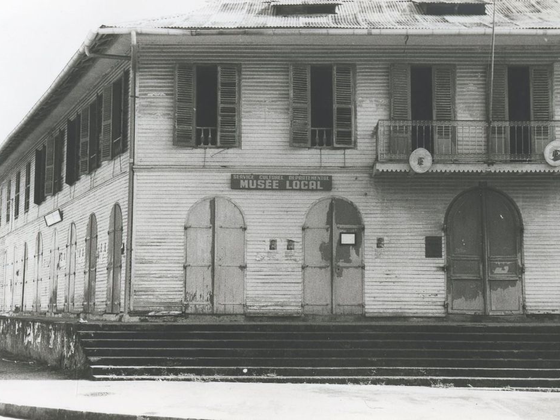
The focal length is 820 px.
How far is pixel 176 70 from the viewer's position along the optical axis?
58.0ft

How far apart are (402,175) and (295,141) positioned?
2434mm

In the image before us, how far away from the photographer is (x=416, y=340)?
48.5 ft

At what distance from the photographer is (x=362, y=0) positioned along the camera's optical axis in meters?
20.4

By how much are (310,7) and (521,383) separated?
9926 millimetres

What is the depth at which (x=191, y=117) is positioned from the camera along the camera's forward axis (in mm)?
17722

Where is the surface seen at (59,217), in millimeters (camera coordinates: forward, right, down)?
(23781, -6409, 218)

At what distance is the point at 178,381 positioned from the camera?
13.8 meters

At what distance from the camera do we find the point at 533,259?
1754 centimetres

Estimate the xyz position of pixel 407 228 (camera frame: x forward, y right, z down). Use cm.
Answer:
(1766, 277, 40)

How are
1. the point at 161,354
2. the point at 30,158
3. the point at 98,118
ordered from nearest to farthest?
1. the point at 161,354
2. the point at 98,118
3. the point at 30,158

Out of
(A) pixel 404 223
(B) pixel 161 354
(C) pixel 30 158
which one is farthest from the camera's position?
(C) pixel 30 158

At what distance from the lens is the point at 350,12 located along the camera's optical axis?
19.3 metres

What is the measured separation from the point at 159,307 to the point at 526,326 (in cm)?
746

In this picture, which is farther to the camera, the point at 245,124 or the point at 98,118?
the point at 98,118

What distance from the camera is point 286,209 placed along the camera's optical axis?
1764 centimetres

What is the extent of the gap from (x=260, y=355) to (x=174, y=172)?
4948 millimetres

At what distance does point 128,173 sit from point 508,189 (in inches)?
329

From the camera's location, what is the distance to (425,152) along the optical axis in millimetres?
16691

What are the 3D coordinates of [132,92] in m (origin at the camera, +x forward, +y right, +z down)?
(17.52, -3.15, -2.53)

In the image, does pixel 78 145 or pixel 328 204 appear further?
pixel 78 145

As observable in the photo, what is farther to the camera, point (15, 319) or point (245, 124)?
point (15, 319)

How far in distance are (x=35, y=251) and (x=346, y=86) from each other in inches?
559
